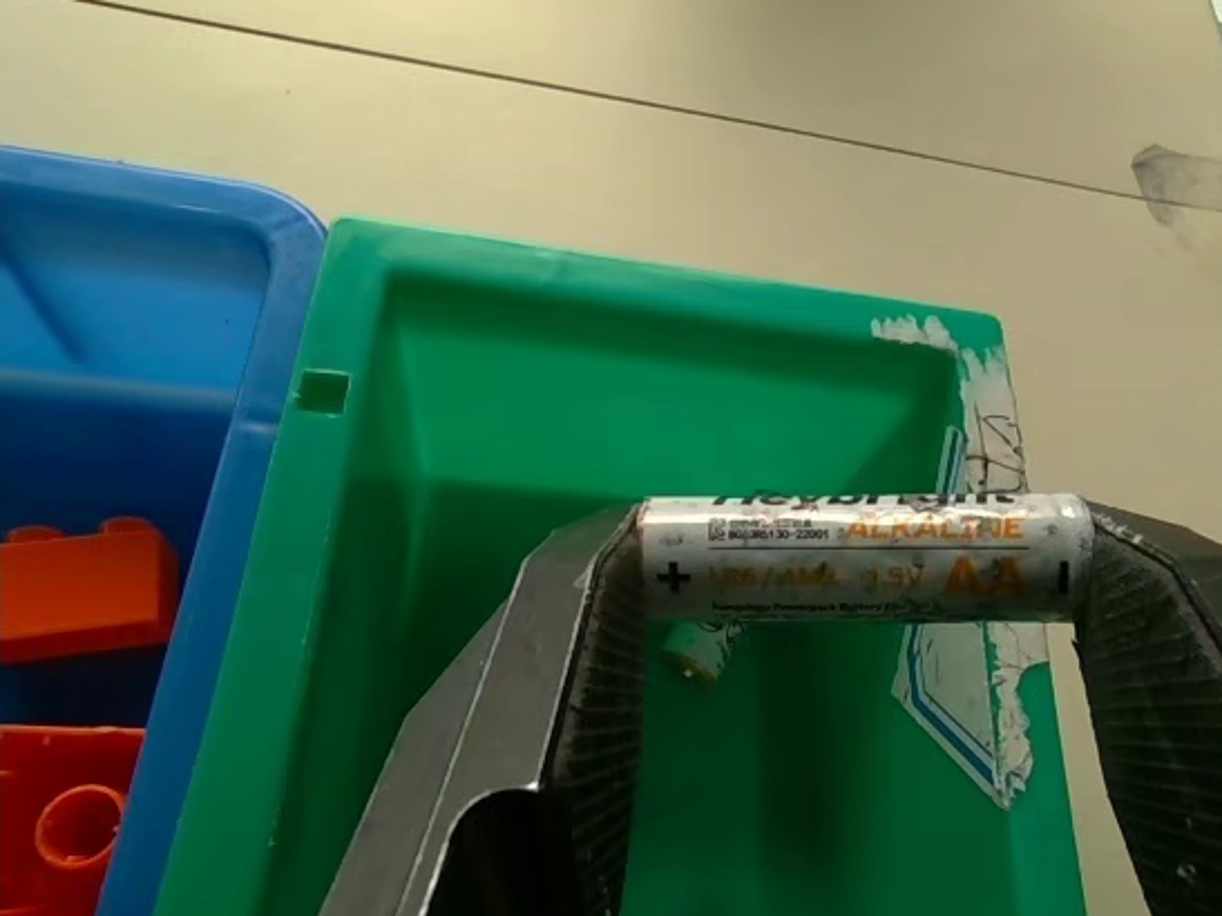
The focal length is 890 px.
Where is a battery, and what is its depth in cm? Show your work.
Position in the image: (867, 559)
Edges: (865, 497), (865, 617)
Span in pixels = 617 - 497 = 120 px
True span ~ 1.3 cm
Depth = focal length * true span / span in pixels = 890 * 1.3 / 120 = 9.6 cm
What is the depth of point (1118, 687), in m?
0.08
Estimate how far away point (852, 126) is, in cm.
30.7
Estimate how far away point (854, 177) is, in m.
0.29
